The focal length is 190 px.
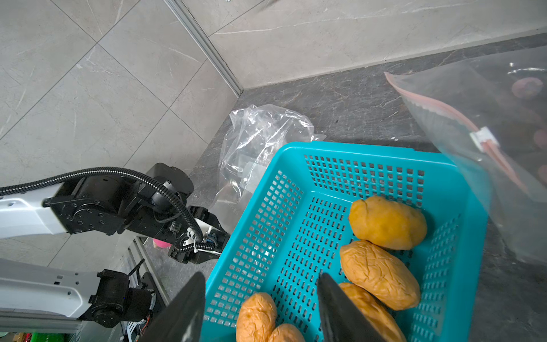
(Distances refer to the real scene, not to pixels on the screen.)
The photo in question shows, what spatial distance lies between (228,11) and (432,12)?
53.7 cm

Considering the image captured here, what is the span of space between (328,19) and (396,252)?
505 millimetres

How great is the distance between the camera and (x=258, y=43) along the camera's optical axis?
651mm

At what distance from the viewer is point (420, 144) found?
319 mm

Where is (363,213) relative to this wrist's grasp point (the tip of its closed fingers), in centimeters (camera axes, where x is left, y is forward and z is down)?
(-13.3, 16.1, 0.2)

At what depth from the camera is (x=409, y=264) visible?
24.8 centimetres

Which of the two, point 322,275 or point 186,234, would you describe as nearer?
point 322,275

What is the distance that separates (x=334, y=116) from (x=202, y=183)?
1.485 feet

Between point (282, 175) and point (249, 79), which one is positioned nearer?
point (282, 175)

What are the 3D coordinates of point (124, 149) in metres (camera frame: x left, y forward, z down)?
(0.480, 0.662, -0.069)

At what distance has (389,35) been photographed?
435 mm

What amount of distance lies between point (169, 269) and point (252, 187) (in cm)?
31.4

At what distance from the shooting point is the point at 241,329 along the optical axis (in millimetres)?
276

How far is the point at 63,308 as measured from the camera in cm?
36.0

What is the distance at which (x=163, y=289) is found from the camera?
19.56 inches

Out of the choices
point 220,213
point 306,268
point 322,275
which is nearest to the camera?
point 322,275

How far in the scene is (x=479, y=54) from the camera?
340mm

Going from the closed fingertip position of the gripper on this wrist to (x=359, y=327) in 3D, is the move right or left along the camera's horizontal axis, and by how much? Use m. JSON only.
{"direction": "right", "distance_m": 0.030}

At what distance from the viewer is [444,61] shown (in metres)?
0.371

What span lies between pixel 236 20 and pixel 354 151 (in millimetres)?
604

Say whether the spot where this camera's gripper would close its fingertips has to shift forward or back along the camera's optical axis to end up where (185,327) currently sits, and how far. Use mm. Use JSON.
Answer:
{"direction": "back", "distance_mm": 23}

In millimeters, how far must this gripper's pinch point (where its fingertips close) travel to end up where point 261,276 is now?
270

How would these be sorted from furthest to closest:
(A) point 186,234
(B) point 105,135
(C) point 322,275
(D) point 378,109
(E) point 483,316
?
(B) point 105,135 > (D) point 378,109 > (A) point 186,234 > (E) point 483,316 > (C) point 322,275

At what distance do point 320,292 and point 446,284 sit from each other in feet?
0.496

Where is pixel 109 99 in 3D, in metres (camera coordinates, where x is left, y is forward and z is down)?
(0.495, 0.614, -0.216)

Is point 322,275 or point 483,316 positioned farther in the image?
point 483,316

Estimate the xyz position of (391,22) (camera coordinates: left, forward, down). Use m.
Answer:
(-0.278, 0.415, -0.302)
